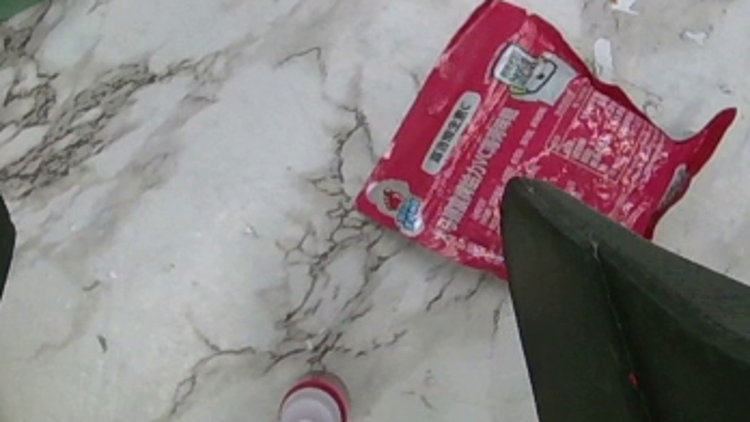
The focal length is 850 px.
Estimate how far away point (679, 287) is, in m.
0.094
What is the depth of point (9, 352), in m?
0.297
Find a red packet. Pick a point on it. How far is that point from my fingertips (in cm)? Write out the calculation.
Where the fingertips would meet: pixel (253, 200), depth ≈ 14.9 cm
Red packet: pixel (509, 106), depth ≈ 28.0 cm
Ahead = object depth − fingertip depth = 28.0 − 14.9 = 13.1 cm
Right of the fingertips ≈ 7.8 cm
Down from the fingertips ≈ -1.5 cm
Total distance = √(ahead² + right² + down²) = √(13.1² + 7.8² + (-1.5)²) = 15.3 cm
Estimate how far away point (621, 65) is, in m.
0.291
